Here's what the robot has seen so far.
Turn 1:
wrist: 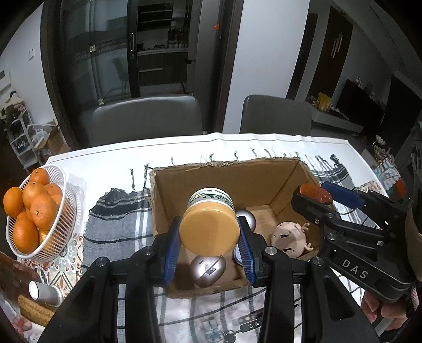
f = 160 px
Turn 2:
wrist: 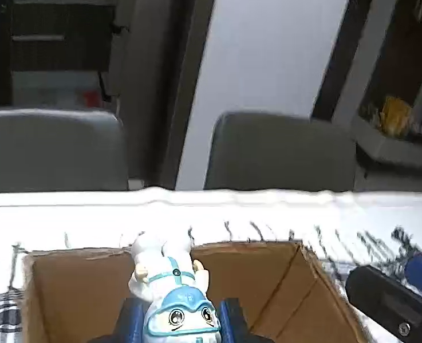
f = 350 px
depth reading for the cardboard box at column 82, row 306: 259 millimetres
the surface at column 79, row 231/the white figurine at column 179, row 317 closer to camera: the white figurine at column 179, row 317
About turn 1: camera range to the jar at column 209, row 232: 98 millimetres
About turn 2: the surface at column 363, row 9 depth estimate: 2593 millimetres
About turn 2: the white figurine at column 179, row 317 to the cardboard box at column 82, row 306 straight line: 196 millimetres
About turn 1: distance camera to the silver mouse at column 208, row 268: 223 millimetres
